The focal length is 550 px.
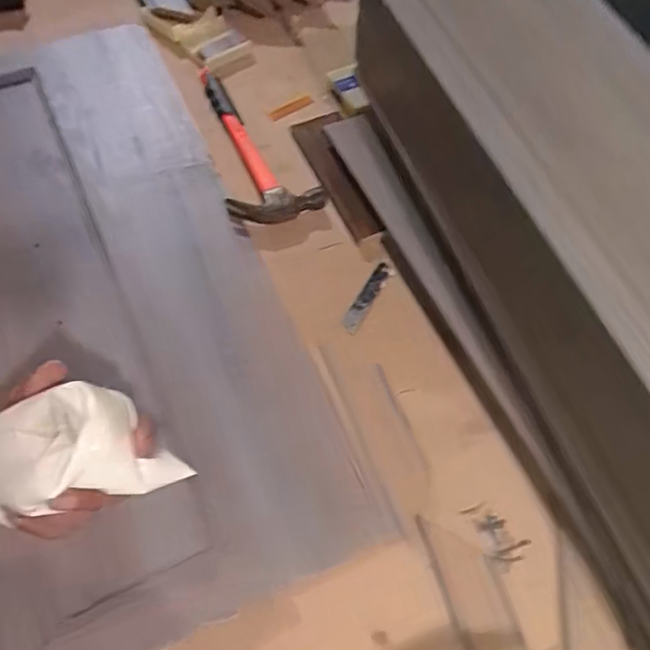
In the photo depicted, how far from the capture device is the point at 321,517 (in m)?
0.449

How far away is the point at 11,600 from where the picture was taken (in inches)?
16.22

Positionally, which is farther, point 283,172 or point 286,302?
point 283,172

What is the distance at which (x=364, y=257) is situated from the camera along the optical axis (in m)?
0.581

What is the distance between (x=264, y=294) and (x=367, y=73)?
0.256 meters

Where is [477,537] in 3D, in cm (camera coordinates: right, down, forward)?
(12.7, 17.6, 45.2)

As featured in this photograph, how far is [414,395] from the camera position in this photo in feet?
1.672

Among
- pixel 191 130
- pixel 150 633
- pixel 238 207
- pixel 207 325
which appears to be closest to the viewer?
pixel 150 633

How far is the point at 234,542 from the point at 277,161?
412mm

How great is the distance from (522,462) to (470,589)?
0.121 m

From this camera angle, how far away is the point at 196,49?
686mm

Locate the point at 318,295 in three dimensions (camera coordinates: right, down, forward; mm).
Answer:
(-7, -30, 546)

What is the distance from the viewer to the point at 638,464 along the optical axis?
1.693ft

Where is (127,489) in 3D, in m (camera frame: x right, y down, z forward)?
(-0.116, 0.097, 0.321)

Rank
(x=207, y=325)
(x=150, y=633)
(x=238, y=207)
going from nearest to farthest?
(x=150, y=633)
(x=207, y=325)
(x=238, y=207)

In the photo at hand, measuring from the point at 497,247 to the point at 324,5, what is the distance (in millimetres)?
474

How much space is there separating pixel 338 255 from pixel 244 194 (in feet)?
0.402

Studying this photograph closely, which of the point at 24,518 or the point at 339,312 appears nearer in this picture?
the point at 24,518

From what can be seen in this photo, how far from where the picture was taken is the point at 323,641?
40.7cm

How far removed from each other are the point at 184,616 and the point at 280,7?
0.728 m

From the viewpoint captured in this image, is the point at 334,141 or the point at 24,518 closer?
the point at 24,518

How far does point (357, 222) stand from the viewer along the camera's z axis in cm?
61.4

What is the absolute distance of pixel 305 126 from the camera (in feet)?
2.115
